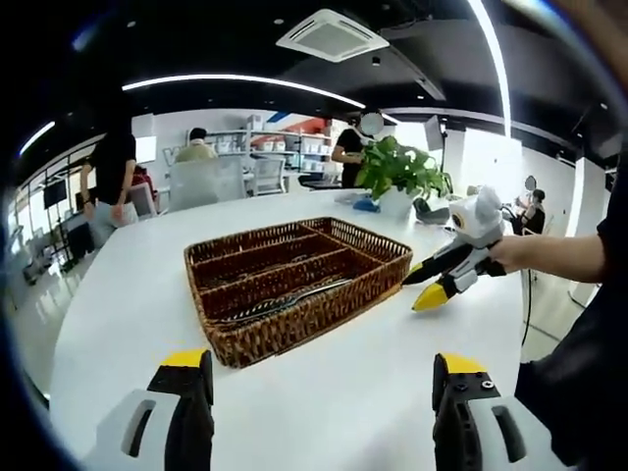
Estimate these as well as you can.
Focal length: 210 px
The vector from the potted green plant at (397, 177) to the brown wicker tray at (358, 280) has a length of 561 mm.
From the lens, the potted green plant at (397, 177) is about 674 mm away.
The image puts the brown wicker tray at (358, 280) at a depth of 258 mm.
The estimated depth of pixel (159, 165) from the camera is 3017 mm.
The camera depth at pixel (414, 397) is 154 mm.
